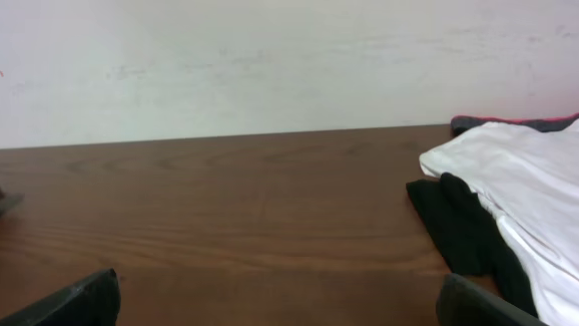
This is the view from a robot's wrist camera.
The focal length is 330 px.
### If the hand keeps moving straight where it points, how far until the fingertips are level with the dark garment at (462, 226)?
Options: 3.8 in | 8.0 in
8.0 in

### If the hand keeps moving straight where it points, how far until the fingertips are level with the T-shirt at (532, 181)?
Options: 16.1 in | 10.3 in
10.3 in

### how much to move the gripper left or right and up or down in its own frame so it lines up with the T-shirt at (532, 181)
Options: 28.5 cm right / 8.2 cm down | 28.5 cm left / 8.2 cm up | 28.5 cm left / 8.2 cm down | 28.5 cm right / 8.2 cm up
28.5 cm right / 8.2 cm down

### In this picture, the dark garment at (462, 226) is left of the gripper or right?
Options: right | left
right

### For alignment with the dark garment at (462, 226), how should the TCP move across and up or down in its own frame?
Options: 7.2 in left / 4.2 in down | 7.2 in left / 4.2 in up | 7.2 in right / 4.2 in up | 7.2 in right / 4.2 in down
7.2 in right / 4.2 in down

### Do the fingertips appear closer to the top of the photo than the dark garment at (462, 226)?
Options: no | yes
no

